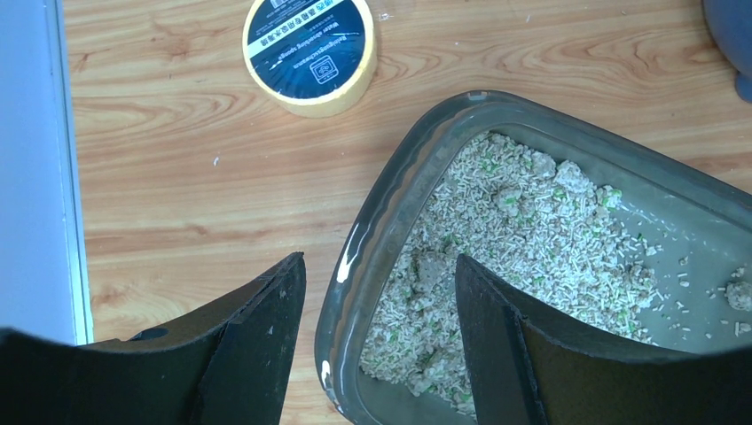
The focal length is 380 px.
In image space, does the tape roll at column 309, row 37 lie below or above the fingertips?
above
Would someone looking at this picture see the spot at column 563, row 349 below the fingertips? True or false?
true
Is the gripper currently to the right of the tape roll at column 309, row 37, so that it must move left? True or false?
true
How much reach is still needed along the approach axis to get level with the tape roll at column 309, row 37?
around 21.5cm
